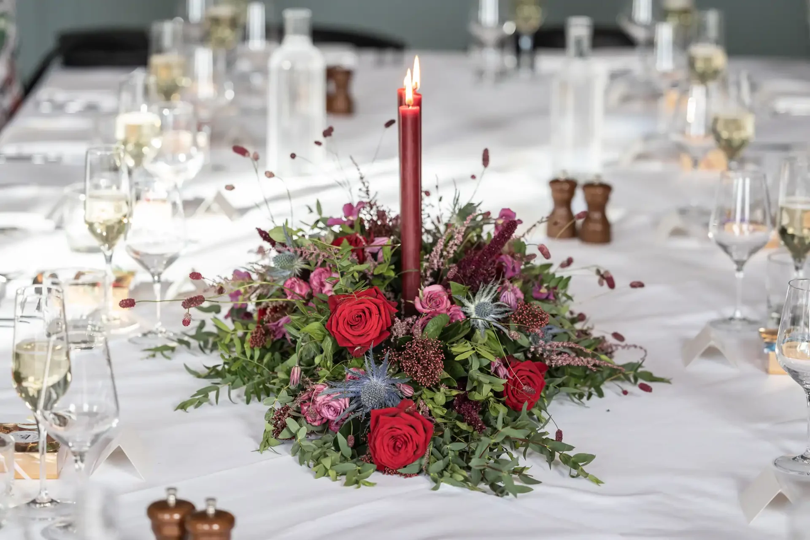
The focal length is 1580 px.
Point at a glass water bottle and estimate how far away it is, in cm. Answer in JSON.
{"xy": [295, 98], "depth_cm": 252.2}
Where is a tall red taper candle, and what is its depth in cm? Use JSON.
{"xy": [411, 197], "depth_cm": 158.2}
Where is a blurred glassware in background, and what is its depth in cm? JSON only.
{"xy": [155, 244], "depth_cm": 185.6}
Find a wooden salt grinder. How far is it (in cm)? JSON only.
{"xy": [596, 214], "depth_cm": 224.4}
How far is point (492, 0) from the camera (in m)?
3.389
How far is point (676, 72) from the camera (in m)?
3.274
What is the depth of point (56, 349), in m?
1.402
